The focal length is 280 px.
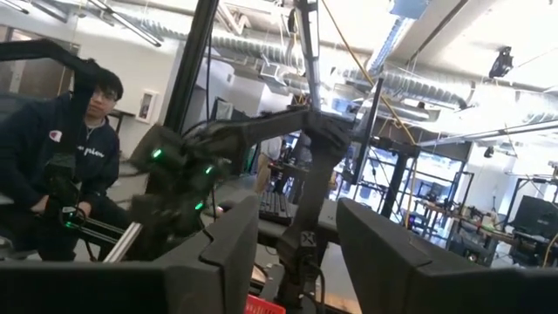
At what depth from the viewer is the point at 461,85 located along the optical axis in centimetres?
394.0

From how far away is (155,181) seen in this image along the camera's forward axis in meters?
0.421

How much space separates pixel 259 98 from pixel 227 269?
493.2 cm

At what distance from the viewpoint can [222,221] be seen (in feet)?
0.267

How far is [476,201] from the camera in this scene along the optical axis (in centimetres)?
446.1

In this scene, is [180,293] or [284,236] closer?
[180,293]

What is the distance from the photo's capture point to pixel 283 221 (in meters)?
1.059

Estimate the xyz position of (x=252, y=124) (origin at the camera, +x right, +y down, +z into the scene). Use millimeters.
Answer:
(-43, -57, 481)

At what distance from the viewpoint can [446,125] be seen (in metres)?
4.643

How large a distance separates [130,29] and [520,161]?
6579 millimetres

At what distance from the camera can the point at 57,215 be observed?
676 mm

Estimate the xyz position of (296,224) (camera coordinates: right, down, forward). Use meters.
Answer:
(0.040, 0.147, 0.621)

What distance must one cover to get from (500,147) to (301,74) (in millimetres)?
3425

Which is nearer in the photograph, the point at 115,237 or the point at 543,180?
the point at 115,237

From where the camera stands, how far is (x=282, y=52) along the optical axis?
424.4 centimetres

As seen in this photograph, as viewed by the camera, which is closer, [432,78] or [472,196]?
[432,78]

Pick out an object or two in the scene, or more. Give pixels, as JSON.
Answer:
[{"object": "person", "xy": [98, 161]}]

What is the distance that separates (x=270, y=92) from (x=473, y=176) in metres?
3.626
